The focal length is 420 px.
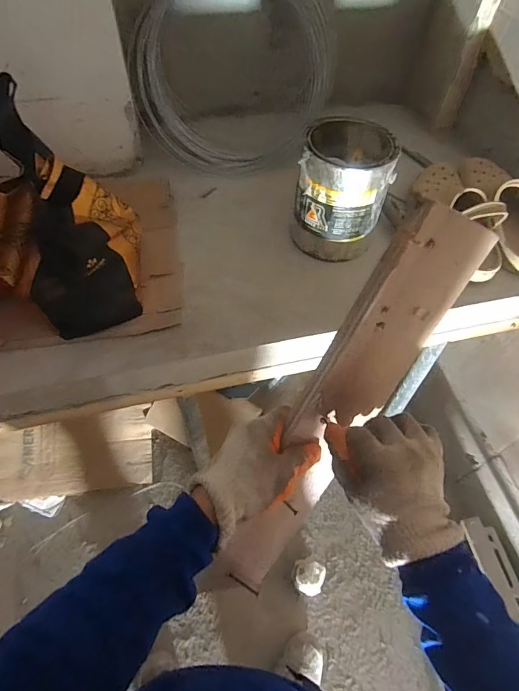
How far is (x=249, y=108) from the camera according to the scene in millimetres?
1050

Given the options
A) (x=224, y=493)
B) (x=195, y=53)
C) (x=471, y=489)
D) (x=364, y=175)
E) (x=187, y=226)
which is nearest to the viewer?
(x=224, y=493)

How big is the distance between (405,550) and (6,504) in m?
1.323

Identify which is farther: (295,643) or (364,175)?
(295,643)

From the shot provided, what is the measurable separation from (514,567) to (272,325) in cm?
100.4

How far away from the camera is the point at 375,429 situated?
0.388m

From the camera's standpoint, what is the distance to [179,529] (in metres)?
0.365

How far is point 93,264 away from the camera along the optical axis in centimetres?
59.4

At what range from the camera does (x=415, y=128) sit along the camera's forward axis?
3.600 feet

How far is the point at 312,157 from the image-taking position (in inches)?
25.96

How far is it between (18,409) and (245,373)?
0.369m

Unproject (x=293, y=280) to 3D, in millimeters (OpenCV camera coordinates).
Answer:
(63, -123, 774)

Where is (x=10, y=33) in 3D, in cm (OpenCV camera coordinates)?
(-40.7, -51.0, 67.1)

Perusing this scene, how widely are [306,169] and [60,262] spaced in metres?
0.409

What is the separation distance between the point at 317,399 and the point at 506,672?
24.1 cm

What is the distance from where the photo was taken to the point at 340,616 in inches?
47.24

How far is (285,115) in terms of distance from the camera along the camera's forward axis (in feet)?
3.473

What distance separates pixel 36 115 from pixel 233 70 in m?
0.477

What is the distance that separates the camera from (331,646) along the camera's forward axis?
45.98 inches

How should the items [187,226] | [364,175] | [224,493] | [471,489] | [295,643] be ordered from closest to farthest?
[224,493]
[364,175]
[187,226]
[295,643]
[471,489]

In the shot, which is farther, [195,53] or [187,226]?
[195,53]

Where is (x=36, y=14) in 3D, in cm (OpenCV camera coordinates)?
(-36.1, -53.7, 66.2)

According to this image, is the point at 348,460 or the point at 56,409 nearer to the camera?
the point at 348,460
